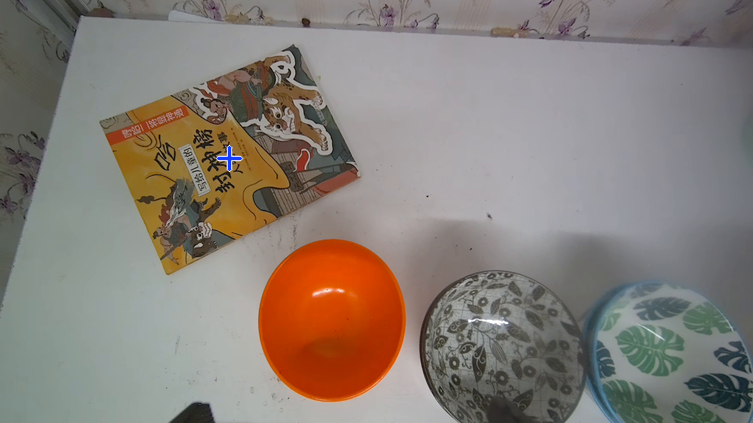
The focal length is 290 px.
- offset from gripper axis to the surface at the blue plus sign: 5.3 inches left, 1.2 inches up
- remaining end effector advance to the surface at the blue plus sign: 10.5 inches
